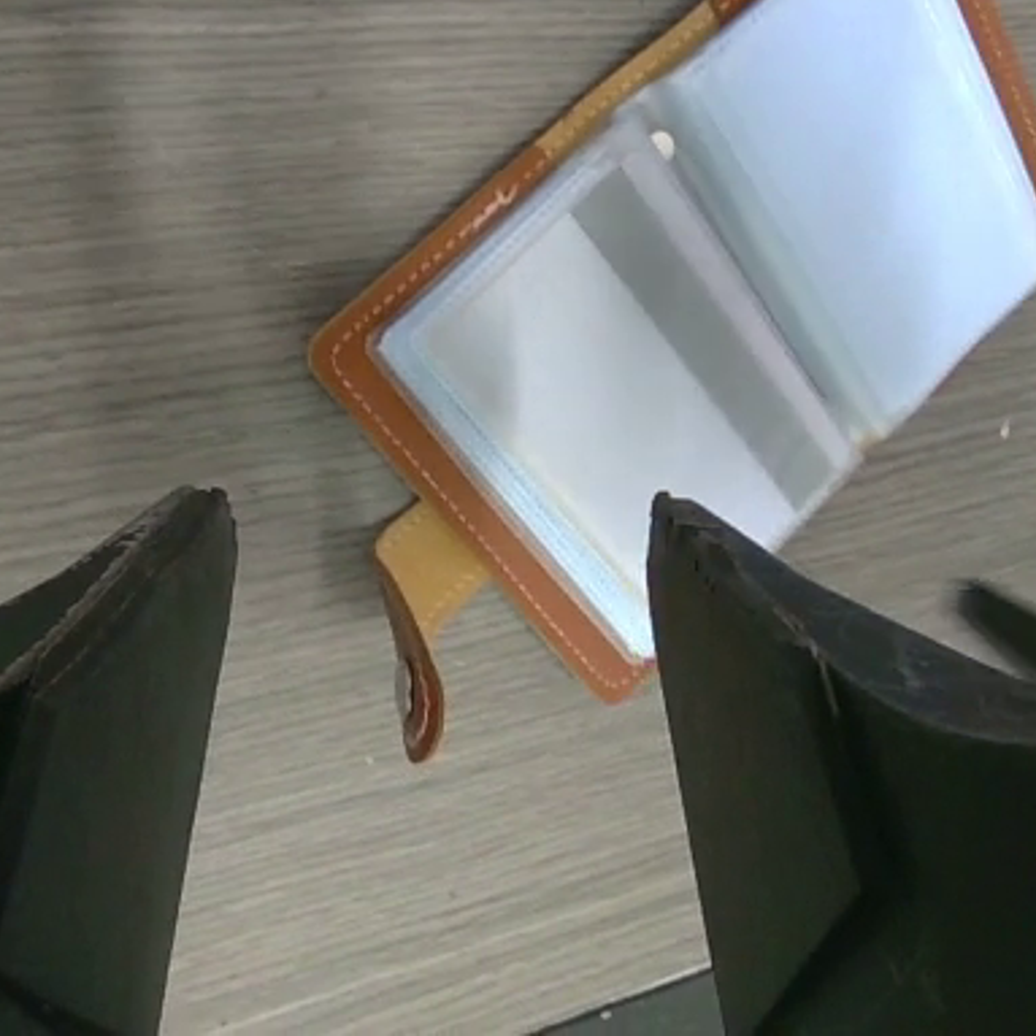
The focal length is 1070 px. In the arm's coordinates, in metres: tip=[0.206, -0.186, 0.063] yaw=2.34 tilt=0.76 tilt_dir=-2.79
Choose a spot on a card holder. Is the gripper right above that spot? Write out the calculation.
Card holder: at (385, 361)
Where the gripper would land: (340, 441)
Error right in the image ≈ 0.008 m
Error up in the image ≈ 0.014 m
Image right, in the arm's axes = (cos(yaw), sin(yaw)) = (cos(2.34), sin(2.34)) = (-0.696, 0.718)
Image up, in the arm's axes = (-sin(yaw), cos(yaw)) = (-0.718, -0.696)
Move = error right × image right + error up × image up = 0.008 × (-0.696, 0.718) + 0.014 × (-0.718, -0.696) = (-0.016, -0.004) m
Goal = tip + move = (0.206, -0.186) + (-0.016, -0.004) = (0.190, -0.190) m
Length of the move = √((-0.016)² + (-0.004)²) = 0.016 m
Lined up (within 0.02 m)? 0.016 < 0.02, so yes
